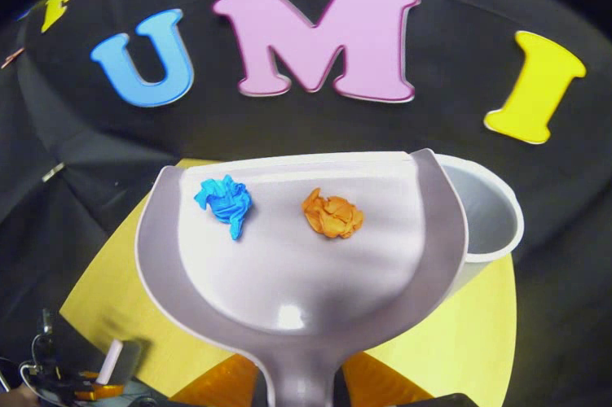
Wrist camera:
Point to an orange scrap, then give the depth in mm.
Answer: x=332, y=213, 166 mm
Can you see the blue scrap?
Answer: yep
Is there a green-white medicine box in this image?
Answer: nope
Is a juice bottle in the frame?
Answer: nope
